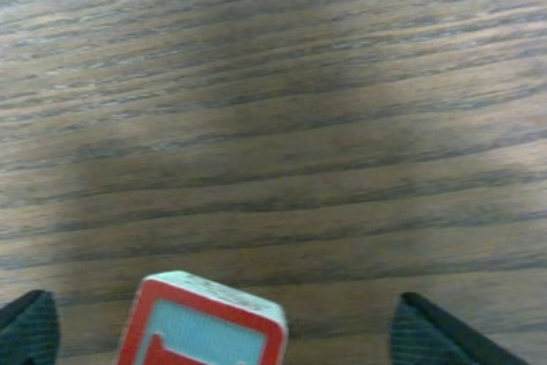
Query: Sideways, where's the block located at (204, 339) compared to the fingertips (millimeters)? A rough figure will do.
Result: Left 2 mm
